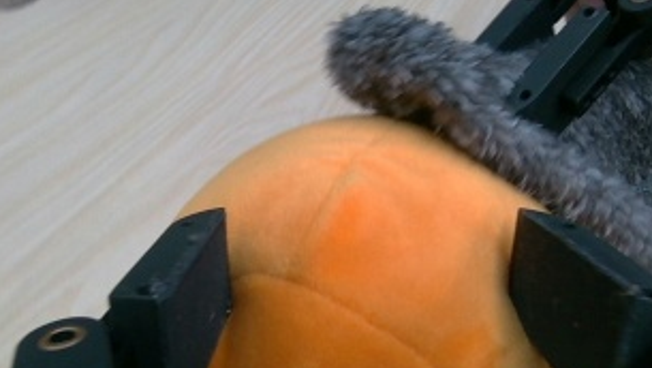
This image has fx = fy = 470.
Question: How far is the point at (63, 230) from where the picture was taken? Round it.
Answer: Approximately 22 cm

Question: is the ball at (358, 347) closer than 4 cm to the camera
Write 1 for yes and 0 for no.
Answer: 0

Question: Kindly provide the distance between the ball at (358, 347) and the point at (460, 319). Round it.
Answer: Approximately 2 cm

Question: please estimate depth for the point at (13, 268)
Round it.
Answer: Approximately 20 cm

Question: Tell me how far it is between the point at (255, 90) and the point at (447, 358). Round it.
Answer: Approximately 24 cm

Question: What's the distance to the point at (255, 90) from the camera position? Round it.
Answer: Approximately 30 cm

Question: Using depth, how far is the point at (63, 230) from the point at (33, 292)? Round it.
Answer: Approximately 3 cm

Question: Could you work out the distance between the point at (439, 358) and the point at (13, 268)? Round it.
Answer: Approximately 20 cm

